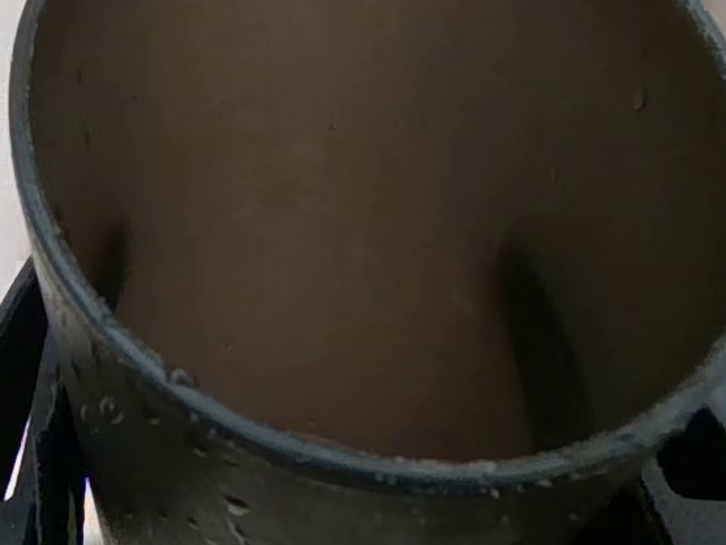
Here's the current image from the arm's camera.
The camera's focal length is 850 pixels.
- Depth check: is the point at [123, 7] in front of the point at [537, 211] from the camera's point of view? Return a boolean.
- true
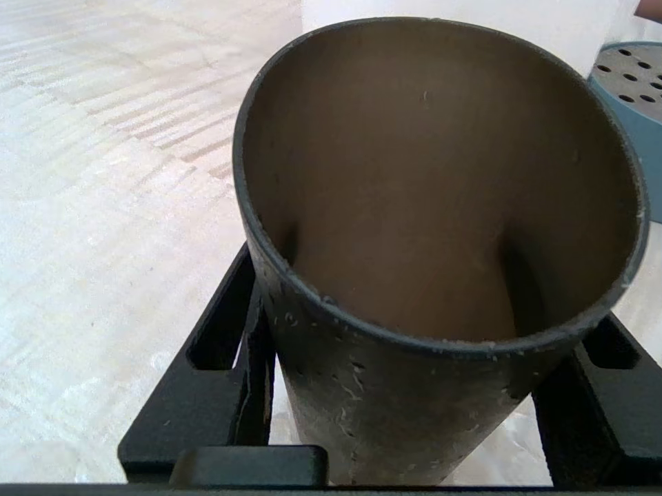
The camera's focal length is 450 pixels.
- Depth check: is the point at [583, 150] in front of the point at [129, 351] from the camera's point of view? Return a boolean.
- true
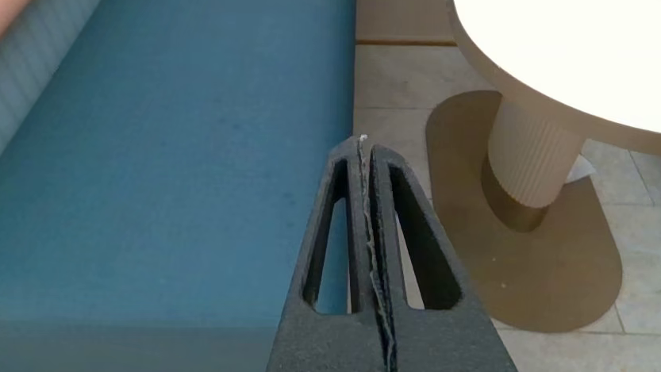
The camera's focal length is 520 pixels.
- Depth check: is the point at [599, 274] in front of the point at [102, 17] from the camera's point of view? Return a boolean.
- false
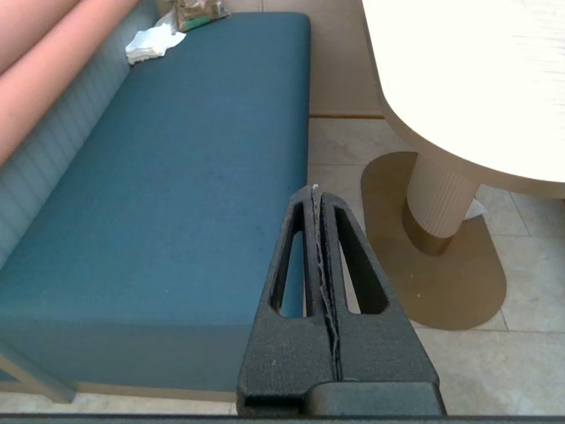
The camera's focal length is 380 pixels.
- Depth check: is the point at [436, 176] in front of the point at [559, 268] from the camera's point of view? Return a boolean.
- true
